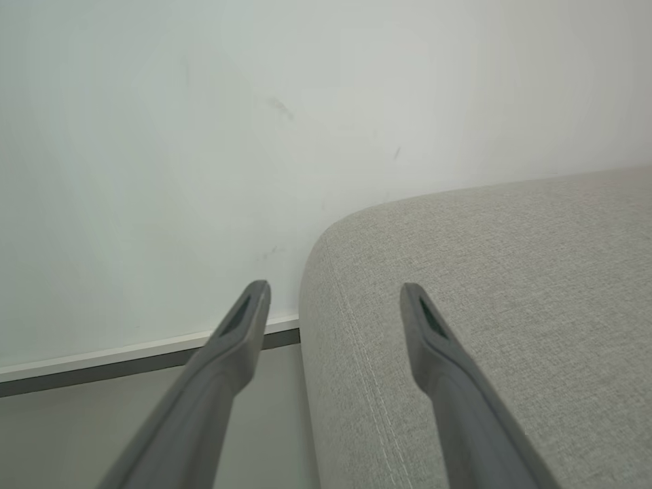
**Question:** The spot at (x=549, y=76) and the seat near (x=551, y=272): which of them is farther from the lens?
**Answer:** the spot at (x=549, y=76)

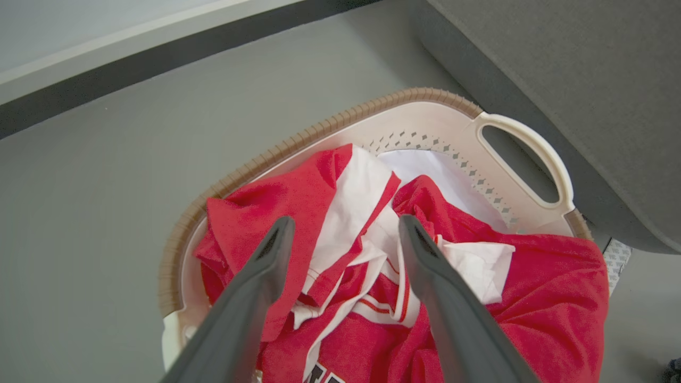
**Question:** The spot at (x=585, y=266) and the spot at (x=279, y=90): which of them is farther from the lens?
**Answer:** the spot at (x=279, y=90)

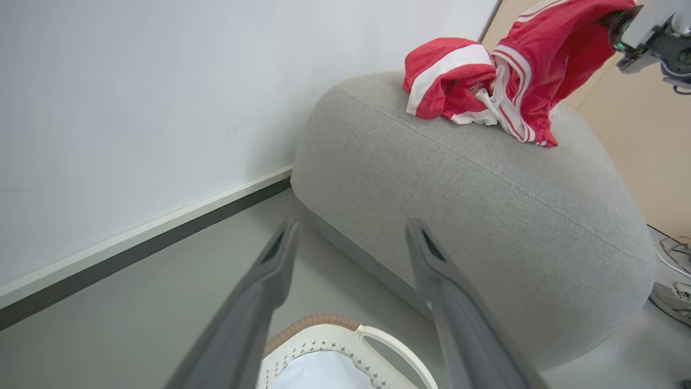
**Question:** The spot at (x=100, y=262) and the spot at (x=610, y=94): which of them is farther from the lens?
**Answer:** the spot at (x=610, y=94)

